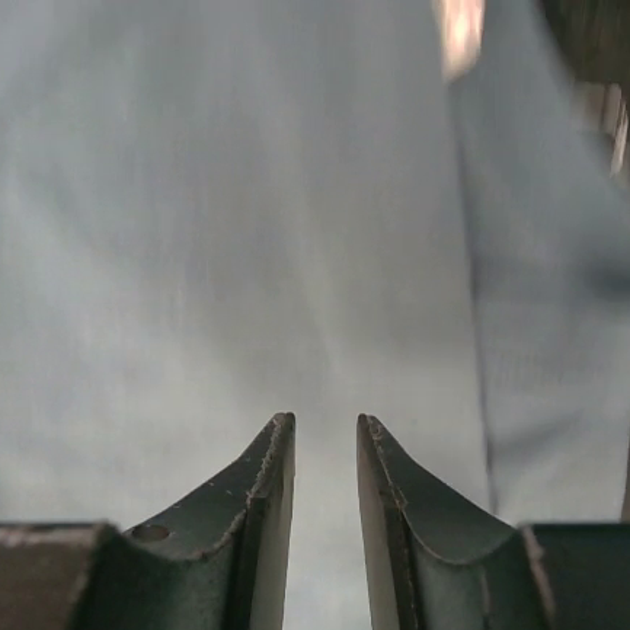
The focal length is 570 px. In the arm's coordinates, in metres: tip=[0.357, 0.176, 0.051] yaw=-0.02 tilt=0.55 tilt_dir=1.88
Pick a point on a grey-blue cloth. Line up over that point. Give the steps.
Grey-blue cloth: at (160, 224)
Where the gripper would land: (348, 373)
Error right in the image ≈ -0.059 m
Error up in the image ≈ 0.047 m
Image right, in the arm's axes = (cos(yaw), sin(yaw)) = (cos(-0.02), sin(-0.02)) = (1.000, -0.020)
Image up, in the arm's axes = (-sin(yaw), cos(yaw)) = (0.020, 1.000)
Move = error right * image right + error up * image up = -0.059 * (1.000, -0.020) + 0.047 * (0.020, 1.000) = (-0.058, 0.048) m
Target = tip + move = (0.357, 0.176) + (-0.058, 0.048) = (0.299, 0.224) m
Distance to move = sqrt((-0.058)^2 + 0.048^2) = 0.075 m
Lined up before the move (within 0.02 m)? 0.075 >= 0.02, so no
